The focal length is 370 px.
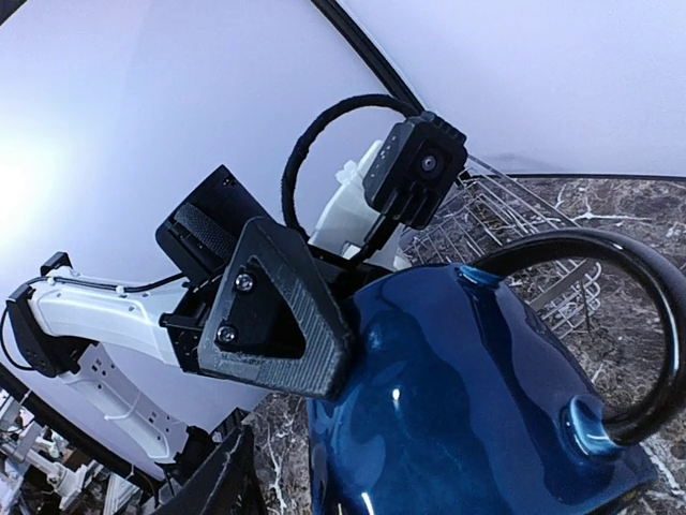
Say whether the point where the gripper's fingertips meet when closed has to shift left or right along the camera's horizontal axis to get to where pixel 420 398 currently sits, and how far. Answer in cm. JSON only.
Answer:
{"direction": "right", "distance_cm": 1.8}

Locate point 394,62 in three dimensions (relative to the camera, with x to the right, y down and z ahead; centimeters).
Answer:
(13.0, -41.0, 69.0)

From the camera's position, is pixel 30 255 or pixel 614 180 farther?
pixel 30 255

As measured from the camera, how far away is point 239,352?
128 millimetres

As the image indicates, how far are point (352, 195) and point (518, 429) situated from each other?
162 mm

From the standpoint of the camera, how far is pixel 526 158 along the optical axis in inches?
23.99

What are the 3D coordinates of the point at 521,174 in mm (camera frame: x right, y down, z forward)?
(376, -167, 655)

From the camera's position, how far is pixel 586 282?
1.207 feet

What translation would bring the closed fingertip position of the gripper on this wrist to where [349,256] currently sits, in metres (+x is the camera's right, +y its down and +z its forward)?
(0.009, -0.053, 0.119)

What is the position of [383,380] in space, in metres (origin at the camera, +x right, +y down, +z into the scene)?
(0.011, 0.028, 0.081)

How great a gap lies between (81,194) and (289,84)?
0.45 metres

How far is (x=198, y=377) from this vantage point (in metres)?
0.69

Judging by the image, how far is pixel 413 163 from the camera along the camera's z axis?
0.540 ft

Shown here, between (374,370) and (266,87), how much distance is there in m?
0.68

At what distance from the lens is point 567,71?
402 mm

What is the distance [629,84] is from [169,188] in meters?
0.74

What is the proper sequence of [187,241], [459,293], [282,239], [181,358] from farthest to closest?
[181,358] → [187,241] → [282,239] → [459,293]

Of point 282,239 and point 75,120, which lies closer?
point 282,239

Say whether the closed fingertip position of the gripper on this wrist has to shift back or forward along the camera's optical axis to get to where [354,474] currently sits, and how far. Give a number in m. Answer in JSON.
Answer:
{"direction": "back", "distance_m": 0.023}

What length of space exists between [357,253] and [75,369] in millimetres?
369

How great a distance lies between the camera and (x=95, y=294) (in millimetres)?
285

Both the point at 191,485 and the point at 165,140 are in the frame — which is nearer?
the point at 191,485

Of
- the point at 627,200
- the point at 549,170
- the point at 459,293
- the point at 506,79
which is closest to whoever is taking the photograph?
the point at 459,293

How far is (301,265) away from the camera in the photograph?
0.12m

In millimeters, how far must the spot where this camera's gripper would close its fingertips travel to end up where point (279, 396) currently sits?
600

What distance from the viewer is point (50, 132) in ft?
1.66

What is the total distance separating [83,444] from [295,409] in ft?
1.59
